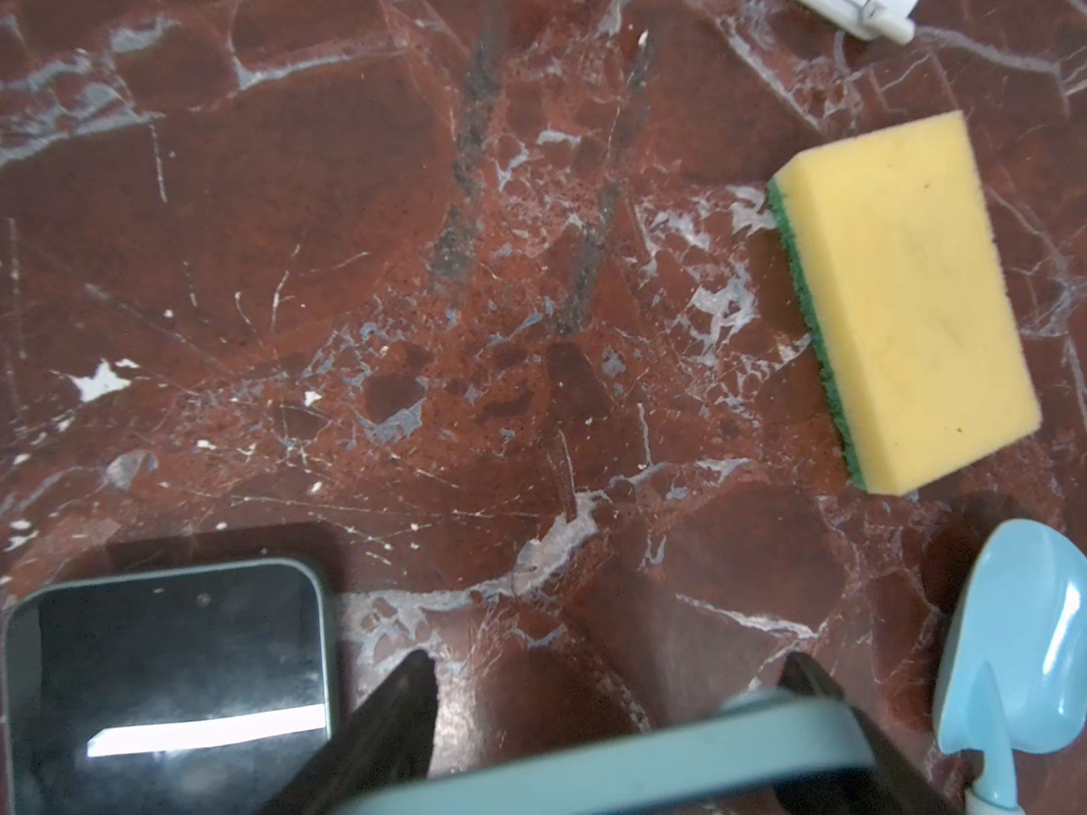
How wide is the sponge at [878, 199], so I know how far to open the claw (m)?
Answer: Best guess: 0.072 metres.
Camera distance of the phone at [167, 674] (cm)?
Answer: It's roughly 12.0 centimetres from the lens.
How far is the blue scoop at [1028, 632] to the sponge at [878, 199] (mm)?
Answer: approx 165 millimetres
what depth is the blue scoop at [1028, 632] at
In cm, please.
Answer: It's about 17.7 centimetres away.
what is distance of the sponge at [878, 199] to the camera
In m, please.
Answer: Estimated at 0.159 metres.
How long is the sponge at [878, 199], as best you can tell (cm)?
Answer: close to 11.3 centimetres
